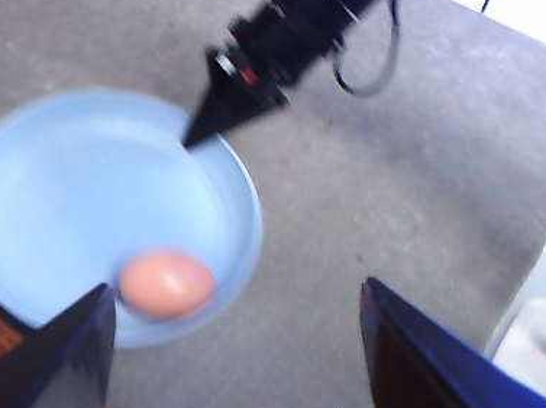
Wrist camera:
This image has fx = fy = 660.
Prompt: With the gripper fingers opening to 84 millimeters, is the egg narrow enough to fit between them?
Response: yep

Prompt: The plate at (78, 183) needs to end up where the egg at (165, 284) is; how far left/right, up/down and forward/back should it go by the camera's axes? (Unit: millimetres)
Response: 72 millimeters to the right, then 70 millimeters down, then 39 millimeters back

